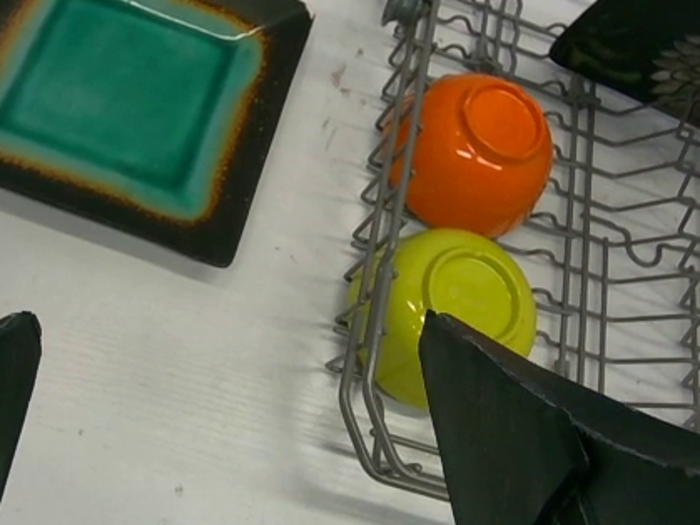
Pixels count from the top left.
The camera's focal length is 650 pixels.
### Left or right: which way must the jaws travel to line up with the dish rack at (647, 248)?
Right.

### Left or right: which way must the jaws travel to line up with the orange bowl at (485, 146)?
Right.

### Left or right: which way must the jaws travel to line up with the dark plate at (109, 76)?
Left.

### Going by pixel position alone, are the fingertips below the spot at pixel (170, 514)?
No.

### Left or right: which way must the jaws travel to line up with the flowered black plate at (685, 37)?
Right.

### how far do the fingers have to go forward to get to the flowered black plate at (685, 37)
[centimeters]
About 30.0 centimeters.

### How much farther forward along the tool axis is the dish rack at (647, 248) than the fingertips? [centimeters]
About 23.3 centimeters.

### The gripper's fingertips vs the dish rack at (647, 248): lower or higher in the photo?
Lower.

